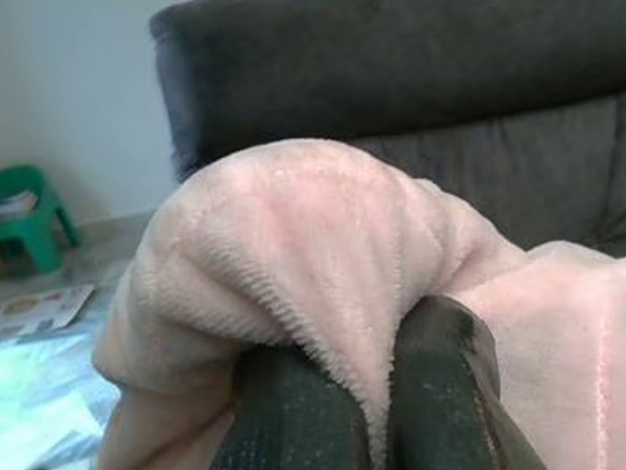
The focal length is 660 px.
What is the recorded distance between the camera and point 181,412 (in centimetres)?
10.2

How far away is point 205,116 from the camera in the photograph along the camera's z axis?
0.85 meters

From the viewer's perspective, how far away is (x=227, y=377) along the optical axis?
0.289 ft

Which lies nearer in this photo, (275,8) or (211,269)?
(211,269)

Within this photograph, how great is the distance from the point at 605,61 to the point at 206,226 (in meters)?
0.90

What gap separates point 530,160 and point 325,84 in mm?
284

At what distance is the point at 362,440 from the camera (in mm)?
61

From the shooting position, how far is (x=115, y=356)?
100 mm

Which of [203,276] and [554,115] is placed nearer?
[203,276]

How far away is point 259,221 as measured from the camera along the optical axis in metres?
0.07

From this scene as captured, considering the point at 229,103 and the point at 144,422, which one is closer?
the point at 144,422

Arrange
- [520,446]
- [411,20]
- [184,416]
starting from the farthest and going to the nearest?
[411,20] > [184,416] > [520,446]

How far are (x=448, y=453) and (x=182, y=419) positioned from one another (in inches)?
2.24

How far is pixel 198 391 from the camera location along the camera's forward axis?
9.5cm

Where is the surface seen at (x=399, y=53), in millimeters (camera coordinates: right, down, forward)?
(108, -225, 827)

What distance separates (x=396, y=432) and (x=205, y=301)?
2.7cm

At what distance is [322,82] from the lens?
32.66 inches

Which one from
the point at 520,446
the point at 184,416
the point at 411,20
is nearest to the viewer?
the point at 520,446

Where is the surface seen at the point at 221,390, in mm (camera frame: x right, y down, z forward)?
(-13, 23, 93)

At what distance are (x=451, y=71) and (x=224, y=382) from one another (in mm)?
800

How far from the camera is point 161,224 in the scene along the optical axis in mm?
85

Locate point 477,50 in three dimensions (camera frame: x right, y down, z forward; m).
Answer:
(0.205, -0.230, 0.831)
